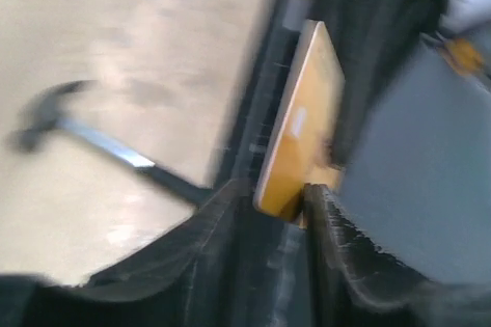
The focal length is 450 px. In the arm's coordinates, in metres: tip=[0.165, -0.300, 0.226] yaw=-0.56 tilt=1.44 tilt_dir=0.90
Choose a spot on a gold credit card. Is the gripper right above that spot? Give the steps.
Gold credit card: pixel (303, 108)
Where the gripper would land: (74, 288)
Gap right in the image ~ -0.012 m (measured parallel to the ground, though from here the point appears right of the landing spot)
Gap up in the image ~ 0.014 m
Image right, in the arm's axes = (cos(yaw), sin(yaw)) = (cos(-0.56), sin(-0.56)) = (0.847, -0.531)
Image up, in the arm's axes = (-sin(yaw), cos(yaw)) = (0.531, 0.847)
Move = gap right * image right + gap up * image up = -0.012 * (0.847, -0.531) + 0.014 * (0.531, 0.847) = (-0.003, 0.018) m
Target = tip + move = (0.165, -0.300) + (-0.003, 0.018) = (0.162, -0.282) m
Length of the move = sqrt((-0.003)**2 + 0.018**2) = 0.018 m
Lined up (within 0.02 m)? 0.018 < 0.02, so yes
